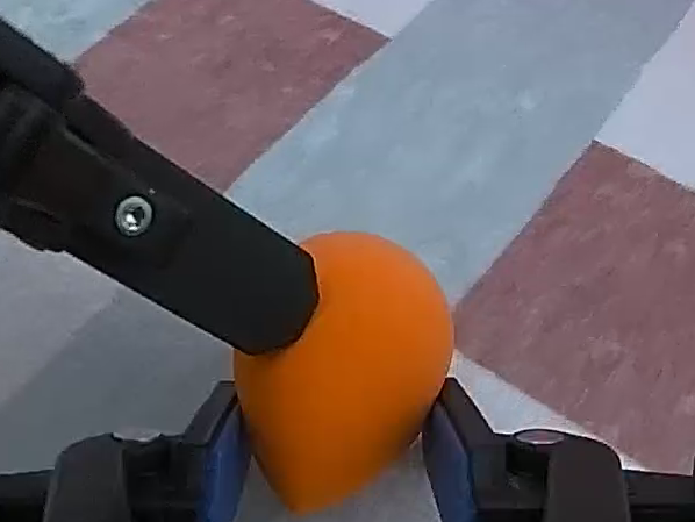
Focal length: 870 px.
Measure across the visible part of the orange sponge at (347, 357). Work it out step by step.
True size ≈ 4.3 cm
Edges: (270, 485), (411, 254)
Size in pixels = √((411 − 270)² + (485 − 254)²) = 271 px
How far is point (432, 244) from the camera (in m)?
0.202
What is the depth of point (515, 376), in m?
0.180
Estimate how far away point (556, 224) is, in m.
0.202
